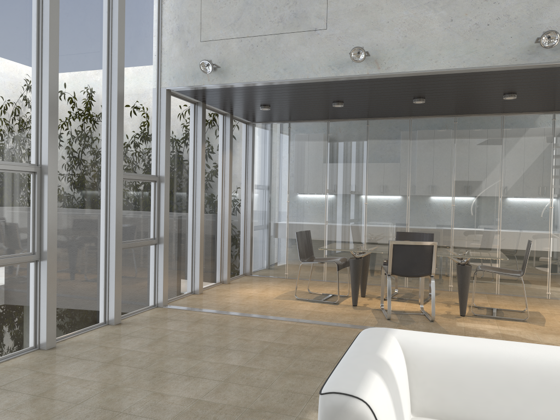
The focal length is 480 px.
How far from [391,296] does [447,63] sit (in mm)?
3410

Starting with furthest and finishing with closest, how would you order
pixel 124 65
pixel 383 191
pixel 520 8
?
1. pixel 383 191
2. pixel 124 65
3. pixel 520 8

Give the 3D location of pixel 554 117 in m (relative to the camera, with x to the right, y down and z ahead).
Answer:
(3.93, -1.32, 6.96)

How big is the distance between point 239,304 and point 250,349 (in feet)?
6.04

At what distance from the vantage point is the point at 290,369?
3899 millimetres

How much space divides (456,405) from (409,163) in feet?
19.2

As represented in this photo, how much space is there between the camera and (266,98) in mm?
6396

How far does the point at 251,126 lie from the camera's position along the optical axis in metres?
8.52

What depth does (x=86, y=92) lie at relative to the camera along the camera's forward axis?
4801 mm

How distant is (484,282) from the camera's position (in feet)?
24.0

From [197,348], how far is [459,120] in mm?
5272

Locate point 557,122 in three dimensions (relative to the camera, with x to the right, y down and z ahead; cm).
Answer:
(397, -125, 693)

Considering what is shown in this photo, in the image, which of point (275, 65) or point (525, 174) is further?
point (525, 174)

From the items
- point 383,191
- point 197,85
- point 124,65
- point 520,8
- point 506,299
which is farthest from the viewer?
point 383,191

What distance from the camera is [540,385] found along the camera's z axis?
2.10m

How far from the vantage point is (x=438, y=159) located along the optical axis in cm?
749

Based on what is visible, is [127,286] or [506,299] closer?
[127,286]

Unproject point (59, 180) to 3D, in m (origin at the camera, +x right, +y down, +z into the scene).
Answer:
(-2.04, -0.27, 4.50)

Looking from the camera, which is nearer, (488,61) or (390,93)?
(488,61)

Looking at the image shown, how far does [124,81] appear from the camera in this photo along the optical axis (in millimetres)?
5354

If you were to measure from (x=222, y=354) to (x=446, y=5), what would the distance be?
13.1ft

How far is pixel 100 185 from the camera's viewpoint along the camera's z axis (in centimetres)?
503

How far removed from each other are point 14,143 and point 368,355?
3.45m
